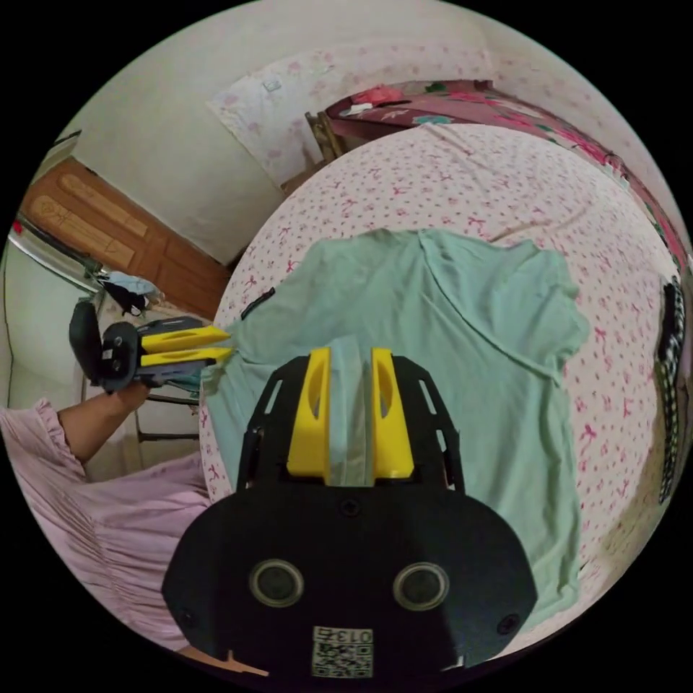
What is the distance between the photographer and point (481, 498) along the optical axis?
0.14m

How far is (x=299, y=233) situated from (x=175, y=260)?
4.830 ft

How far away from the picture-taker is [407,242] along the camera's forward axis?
22.3cm

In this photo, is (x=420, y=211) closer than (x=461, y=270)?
No

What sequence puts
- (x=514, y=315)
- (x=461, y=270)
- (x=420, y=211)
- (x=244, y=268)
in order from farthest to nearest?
1. (x=244, y=268)
2. (x=420, y=211)
3. (x=461, y=270)
4. (x=514, y=315)

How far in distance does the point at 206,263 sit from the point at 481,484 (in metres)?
2.07

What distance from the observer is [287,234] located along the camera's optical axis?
12.91 inches

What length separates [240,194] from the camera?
117.1 cm

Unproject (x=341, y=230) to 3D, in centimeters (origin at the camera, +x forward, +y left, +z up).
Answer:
(28.1, 0.6, 18.7)

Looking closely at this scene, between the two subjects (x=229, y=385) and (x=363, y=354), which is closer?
(x=363, y=354)

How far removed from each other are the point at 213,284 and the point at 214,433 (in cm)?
162.4

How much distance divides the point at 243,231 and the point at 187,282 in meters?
0.67

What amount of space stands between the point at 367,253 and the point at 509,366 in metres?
0.21

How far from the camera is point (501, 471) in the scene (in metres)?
0.14

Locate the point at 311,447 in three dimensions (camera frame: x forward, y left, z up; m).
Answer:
(0.066, 0.012, -0.033)

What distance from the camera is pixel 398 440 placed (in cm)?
6.8

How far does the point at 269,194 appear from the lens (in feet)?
4.15

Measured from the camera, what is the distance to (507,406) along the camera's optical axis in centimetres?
14.9

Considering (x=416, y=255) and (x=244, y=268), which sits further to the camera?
(x=244, y=268)

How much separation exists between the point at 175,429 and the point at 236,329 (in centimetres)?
52.2

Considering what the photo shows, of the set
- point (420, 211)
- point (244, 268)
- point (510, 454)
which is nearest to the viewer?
point (510, 454)

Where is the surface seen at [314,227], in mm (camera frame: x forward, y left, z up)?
(307, 52, 214)

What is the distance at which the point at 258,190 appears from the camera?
47.38 inches
